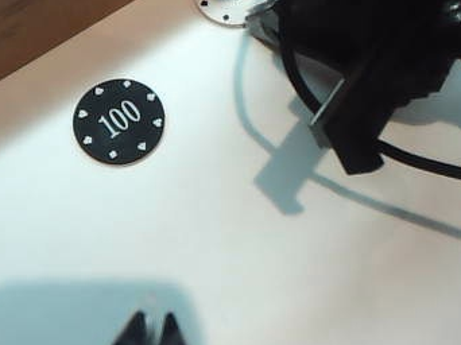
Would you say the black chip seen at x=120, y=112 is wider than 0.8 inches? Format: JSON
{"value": true}
